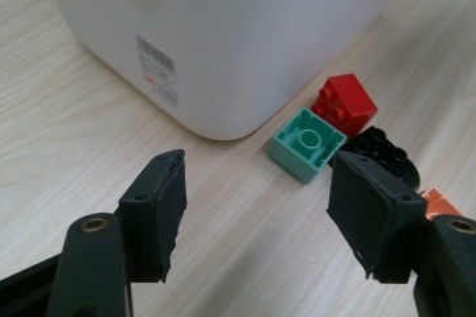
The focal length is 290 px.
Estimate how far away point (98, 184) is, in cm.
16.2
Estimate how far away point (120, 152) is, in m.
0.173
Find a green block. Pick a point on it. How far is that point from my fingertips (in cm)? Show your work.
Where the fingertips would meet: at (259, 177), depth ≈ 11.4 cm
Green block: at (306, 143), depth ≈ 17.4 cm
Forward = object depth - fingertip depth = 17.4 - 11.4 = 6.0 cm
Right of the fingertips ≈ 3.3 cm
Down from the fingertips ≈ -1.7 cm
Straight-line distance = sqrt(forward^2 + right^2 + down^2) = sqrt(6.0^2 + 3.3^2 + (-1.7)^2) = 7.1 cm
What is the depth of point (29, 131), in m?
0.174
